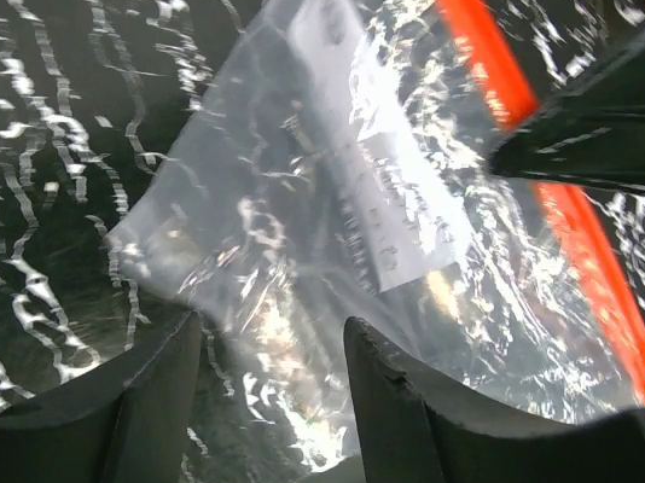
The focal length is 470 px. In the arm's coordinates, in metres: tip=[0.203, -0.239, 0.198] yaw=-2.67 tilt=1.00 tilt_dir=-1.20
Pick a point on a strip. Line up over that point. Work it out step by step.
Strip: at (575, 225)
Going straight down, the gripper lands at: (232, 330)
Error right in the picture ≈ 0.124 m
Error up in the picture ≈ 0.042 m
Picture right, in the arm's axes = (cos(yaw), sin(yaw)) = (cos(-2.67), sin(-2.67)) = (-0.891, -0.454)
Picture up, in the arm's axes = (-sin(yaw), cos(yaw)) = (0.454, -0.891)
Move = error right × picture right + error up × picture up = 0.124 × (-0.891, -0.454) + 0.042 × (0.454, -0.891) = (-0.091, -0.094) m
Target = tip + move = (0.203, -0.239) + (-0.091, -0.094) = (0.112, -0.333) m
Distance to move = √((-0.091)² + (-0.094)²) = 0.131 m
Lined up before moving (within 0.02 m)? 0.131 ≥ 0.02, so no
